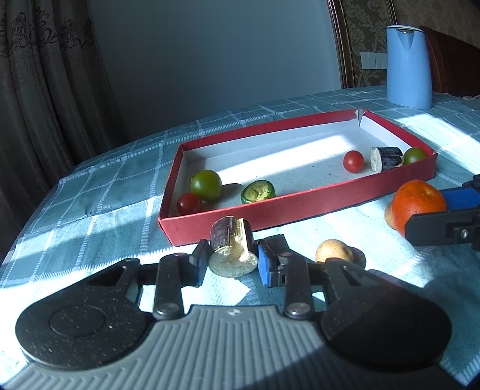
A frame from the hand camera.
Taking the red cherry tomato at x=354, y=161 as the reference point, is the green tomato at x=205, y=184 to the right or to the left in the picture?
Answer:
left
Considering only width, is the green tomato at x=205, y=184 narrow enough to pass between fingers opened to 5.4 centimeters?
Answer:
yes
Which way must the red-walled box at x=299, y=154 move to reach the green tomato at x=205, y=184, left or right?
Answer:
left
